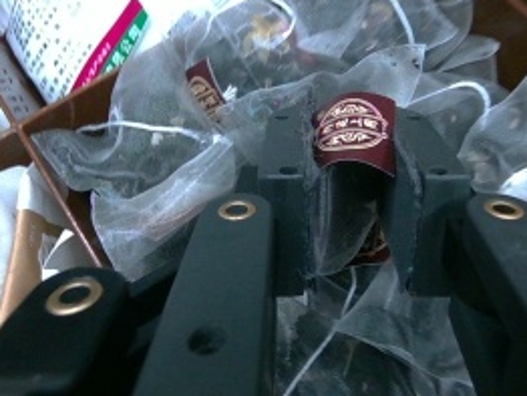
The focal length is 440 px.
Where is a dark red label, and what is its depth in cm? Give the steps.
Position in the image: (353, 123)
Edges: (316, 133), (391, 133)
Apparent span = 391 − 316 = 75 px
Actual span ≈ 1.6 cm
Distance = focal length × actual span / apparent span = 440 × 1.6 / 75 = 9.4 cm
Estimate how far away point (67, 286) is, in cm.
6.1
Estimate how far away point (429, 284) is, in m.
0.082
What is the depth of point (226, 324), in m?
0.051
